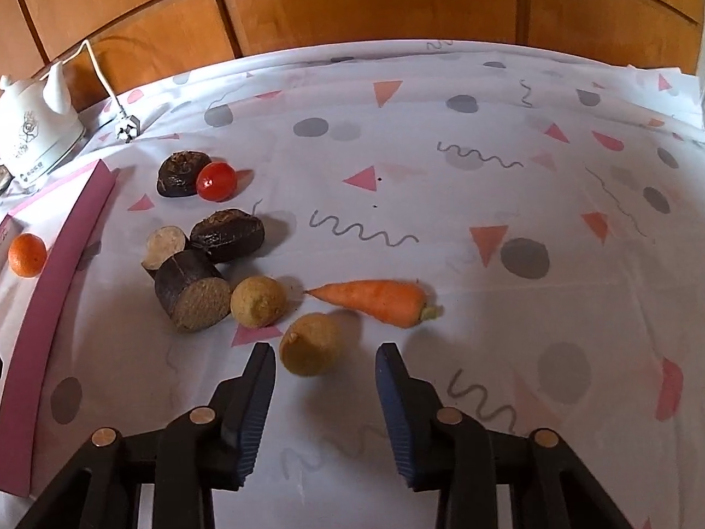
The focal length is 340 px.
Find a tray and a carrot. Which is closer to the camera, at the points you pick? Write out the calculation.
Tray: at (58, 263), depth ≈ 18.8 cm
Carrot: at (372, 301), depth ≈ 14.5 cm
Compare the depths: 14.5 < 18.8
Closer: carrot
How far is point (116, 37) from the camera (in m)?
0.356
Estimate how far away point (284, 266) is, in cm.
18.4
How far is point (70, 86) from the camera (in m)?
0.414
